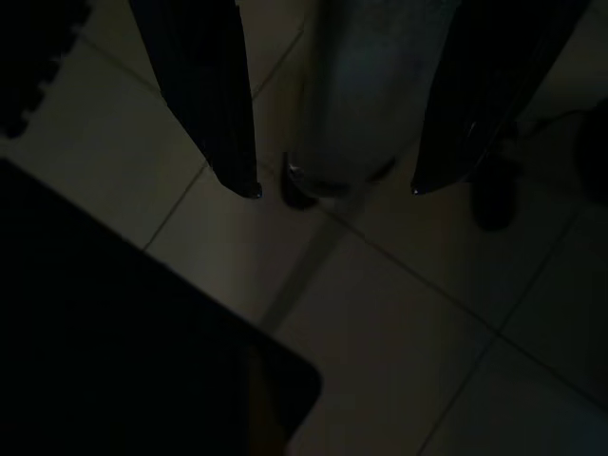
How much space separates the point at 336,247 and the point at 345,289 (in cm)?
7.6

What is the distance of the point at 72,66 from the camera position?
0.664 meters

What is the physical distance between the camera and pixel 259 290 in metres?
0.667

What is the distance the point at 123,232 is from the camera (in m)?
0.662

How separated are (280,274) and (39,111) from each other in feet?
1.714

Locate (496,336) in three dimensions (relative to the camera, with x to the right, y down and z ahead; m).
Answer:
(0.349, 0.183, 0.683)

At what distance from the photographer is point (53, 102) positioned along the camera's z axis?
663mm

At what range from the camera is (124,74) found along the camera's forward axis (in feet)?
2.181

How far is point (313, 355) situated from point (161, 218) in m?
0.364

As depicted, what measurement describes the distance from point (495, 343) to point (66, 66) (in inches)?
36.43

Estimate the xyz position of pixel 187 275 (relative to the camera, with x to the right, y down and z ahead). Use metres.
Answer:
(-0.209, 0.069, 0.663)

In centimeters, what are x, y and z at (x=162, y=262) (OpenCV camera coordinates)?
(-25.3, 4.6, 66.2)

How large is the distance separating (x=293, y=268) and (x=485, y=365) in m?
0.394

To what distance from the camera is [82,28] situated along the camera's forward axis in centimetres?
66.5

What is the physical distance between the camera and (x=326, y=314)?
0.669 metres

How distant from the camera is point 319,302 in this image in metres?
0.669

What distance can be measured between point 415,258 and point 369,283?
95 mm

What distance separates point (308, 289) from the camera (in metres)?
0.668
